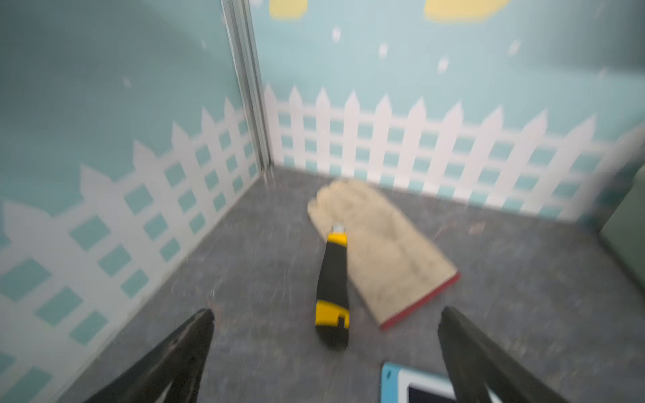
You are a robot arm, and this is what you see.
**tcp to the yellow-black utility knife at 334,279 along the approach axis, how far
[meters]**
0.145

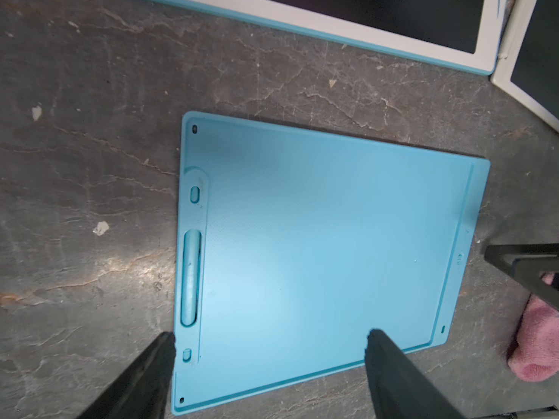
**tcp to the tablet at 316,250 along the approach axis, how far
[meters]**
0.098

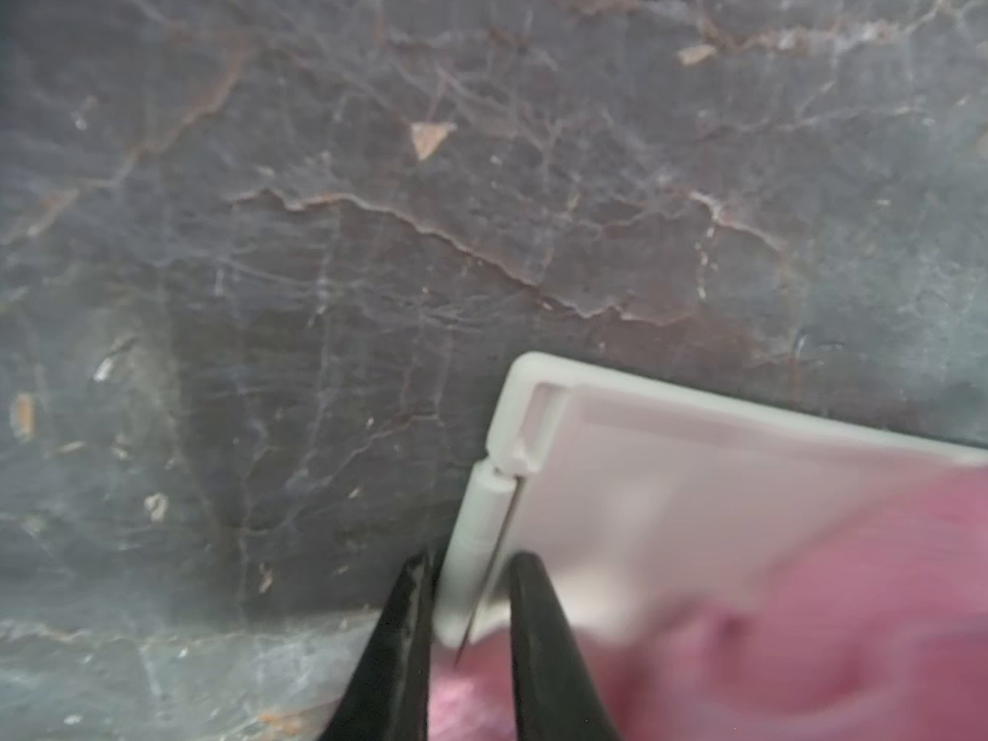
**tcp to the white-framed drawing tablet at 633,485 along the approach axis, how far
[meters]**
0.011

